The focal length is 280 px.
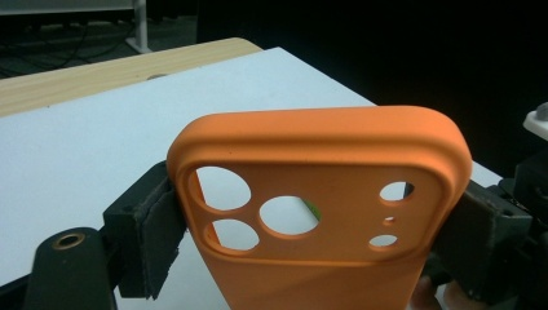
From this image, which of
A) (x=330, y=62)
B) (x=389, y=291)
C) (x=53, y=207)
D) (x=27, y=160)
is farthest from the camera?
(x=330, y=62)

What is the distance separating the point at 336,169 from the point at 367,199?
13 millimetres

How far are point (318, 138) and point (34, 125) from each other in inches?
12.04

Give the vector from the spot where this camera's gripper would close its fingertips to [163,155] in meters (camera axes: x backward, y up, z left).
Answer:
(-0.162, 0.007, 0.118)

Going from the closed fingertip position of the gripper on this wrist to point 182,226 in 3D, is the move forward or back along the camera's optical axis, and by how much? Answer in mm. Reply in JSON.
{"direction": "back", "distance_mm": 25}

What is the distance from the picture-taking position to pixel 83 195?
0.737 ft

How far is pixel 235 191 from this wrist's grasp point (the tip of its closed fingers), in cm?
16.3

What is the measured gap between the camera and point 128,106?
31.1cm

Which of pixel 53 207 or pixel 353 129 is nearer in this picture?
pixel 353 129

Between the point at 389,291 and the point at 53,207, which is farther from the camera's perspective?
the point at 53,207

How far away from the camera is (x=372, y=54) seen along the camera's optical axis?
804mm

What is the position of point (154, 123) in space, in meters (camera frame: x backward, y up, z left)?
(-0.304, 0.035, 0.130)

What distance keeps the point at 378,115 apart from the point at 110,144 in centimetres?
27.2

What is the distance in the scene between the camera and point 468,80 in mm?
666

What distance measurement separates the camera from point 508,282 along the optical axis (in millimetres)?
65

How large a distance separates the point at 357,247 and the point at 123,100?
1.045 feet

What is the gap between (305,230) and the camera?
258 mm

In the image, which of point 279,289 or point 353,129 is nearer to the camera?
point 353,129

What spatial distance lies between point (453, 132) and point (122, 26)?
7.214ft

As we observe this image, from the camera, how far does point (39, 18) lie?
1.522m

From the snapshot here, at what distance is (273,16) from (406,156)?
43.49 inches

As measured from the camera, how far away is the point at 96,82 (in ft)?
1.184

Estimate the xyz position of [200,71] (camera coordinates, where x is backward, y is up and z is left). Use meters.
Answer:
(-0.403, 0.120, 0.105)

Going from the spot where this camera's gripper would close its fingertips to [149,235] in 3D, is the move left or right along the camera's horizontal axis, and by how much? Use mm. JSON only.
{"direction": "left", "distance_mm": 40}

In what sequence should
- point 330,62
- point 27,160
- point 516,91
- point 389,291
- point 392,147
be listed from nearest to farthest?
point 392,147, point 389,291, point 27,160, point 516,91, point 330,62

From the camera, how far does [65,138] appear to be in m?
0.258

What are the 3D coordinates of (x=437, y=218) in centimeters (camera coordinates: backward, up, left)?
(-7.1, -1.6, -4.1)
